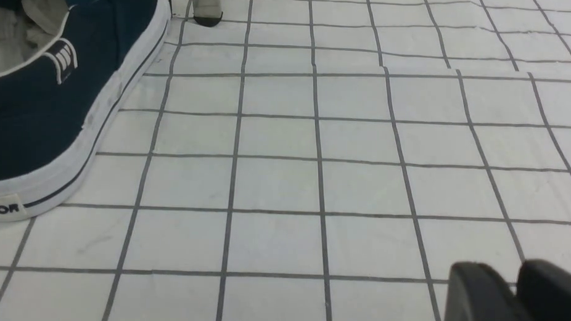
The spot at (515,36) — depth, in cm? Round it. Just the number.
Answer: 44
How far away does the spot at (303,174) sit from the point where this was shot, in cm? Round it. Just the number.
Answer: 31
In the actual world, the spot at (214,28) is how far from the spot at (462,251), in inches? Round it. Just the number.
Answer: 10
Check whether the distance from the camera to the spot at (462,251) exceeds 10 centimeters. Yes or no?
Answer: Yes
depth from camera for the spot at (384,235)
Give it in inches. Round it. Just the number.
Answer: 11
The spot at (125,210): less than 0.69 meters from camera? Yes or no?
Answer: Yes
